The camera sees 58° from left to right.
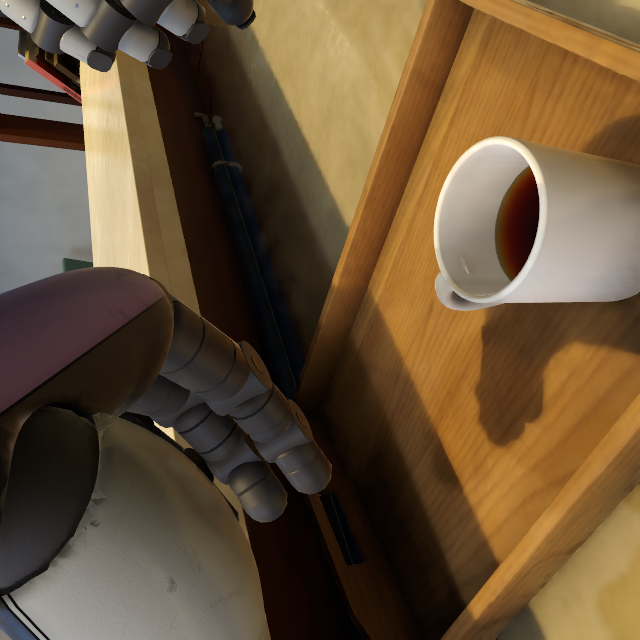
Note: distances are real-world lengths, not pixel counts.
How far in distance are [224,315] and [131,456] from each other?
70.5cm

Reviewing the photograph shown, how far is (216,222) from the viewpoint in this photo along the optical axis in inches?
37.76

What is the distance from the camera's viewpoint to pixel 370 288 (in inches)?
22.36

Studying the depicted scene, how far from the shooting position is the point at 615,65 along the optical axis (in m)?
0.26

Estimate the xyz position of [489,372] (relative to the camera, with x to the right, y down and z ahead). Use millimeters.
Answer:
(122, 38, 416)

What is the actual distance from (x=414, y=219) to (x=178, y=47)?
1.09m

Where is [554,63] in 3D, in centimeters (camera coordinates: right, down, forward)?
(14.7, -16.1, 36.3)

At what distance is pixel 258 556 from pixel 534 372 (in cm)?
37.4

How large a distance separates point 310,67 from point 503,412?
51.2 cm

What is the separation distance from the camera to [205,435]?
303 mm

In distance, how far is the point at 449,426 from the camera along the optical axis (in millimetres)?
457

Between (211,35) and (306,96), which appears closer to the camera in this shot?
(306,96)

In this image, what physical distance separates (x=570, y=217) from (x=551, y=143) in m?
0.13

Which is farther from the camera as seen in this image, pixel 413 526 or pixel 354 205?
pixel 354 205

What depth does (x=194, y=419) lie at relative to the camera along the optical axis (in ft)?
0.98

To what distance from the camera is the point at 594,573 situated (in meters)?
0.35

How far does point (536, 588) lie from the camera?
377mm

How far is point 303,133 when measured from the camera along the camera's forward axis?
0.74m

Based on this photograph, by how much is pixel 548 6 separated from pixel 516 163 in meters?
0.15

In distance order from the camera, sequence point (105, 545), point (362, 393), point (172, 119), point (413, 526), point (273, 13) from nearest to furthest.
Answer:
point (105, 545) → point (413, 526) → point (362, 393) → point (273, 13) → point (172, 119)

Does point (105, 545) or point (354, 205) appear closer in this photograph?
point (105, 545)

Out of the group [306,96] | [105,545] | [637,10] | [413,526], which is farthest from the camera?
[306,96]

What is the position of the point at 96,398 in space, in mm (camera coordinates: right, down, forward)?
(-56, 20, 145)
